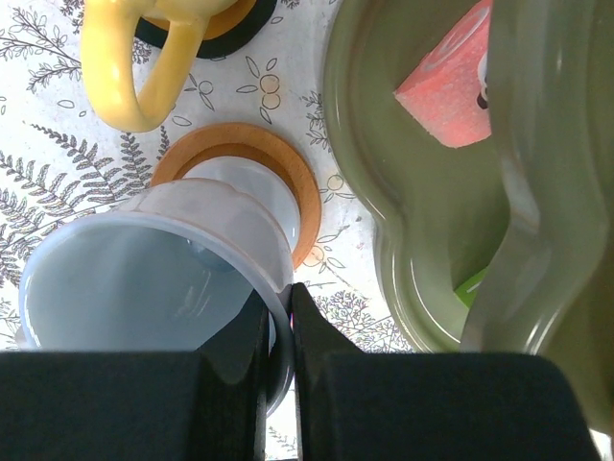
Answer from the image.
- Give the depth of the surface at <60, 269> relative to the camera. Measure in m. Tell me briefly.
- 0.125 m, roughly.
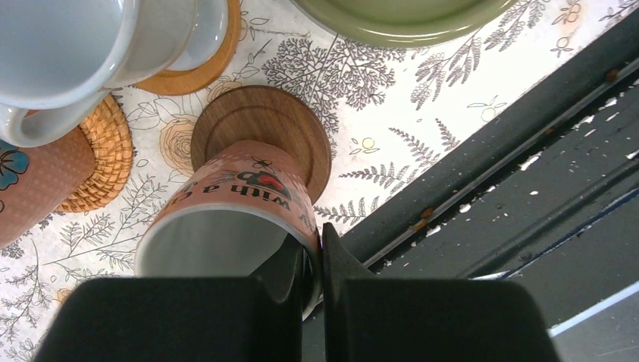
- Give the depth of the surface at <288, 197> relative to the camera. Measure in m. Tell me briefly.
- 0.127 m, roughly.
